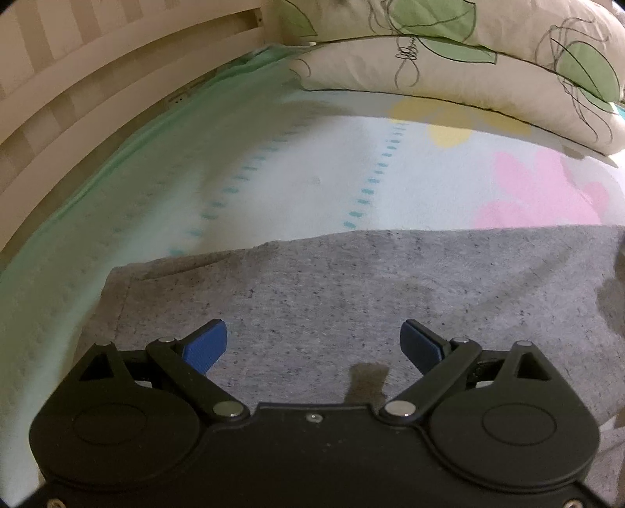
pixel of the bed sheet ... (312, 176)
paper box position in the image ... not in view
